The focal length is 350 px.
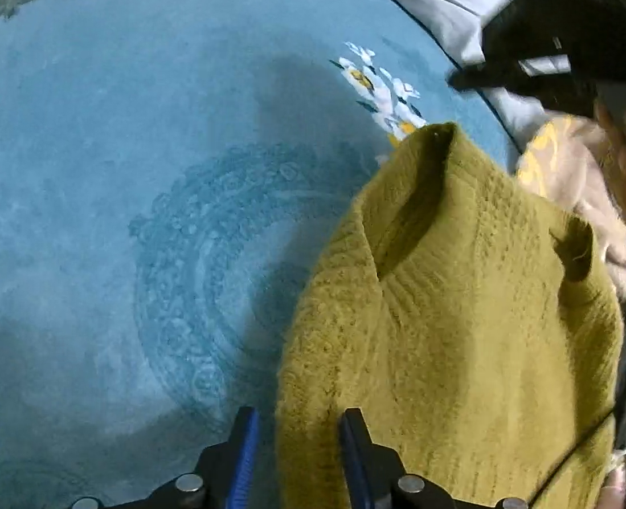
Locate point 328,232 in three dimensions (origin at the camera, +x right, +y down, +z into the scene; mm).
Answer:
(9, -13, 216)

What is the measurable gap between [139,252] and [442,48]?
487 millimetres

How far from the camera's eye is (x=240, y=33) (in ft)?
0.818

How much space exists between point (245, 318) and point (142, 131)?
0.127 metres

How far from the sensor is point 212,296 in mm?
169

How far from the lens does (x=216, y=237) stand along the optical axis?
0.593 feet

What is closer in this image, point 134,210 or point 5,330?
point 5,330

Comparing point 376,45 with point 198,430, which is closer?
point 198,430

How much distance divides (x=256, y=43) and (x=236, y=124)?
3.98 inches

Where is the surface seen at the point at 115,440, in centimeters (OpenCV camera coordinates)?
(-9.0, 8.1, 12.3)

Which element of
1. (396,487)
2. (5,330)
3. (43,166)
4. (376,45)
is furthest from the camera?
(376,45)

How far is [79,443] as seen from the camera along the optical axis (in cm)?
11.5

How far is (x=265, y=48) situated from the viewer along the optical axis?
0.254 meters

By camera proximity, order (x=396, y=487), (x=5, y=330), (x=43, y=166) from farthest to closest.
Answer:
(x=43, y=166)
(x=5, y=330)
(x=396, y=487)

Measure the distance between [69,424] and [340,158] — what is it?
0.230 m

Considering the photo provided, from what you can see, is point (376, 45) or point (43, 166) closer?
point (43, 166)

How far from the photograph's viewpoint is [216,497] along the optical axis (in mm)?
65

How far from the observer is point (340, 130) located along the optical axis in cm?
25.5

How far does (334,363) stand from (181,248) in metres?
0.095

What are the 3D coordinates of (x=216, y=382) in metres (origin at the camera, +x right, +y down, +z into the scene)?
(-0.046, 0.060, 0.155)

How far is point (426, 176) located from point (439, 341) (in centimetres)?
10.8

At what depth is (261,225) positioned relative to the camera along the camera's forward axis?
0.643 feet

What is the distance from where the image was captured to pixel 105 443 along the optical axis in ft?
0.395
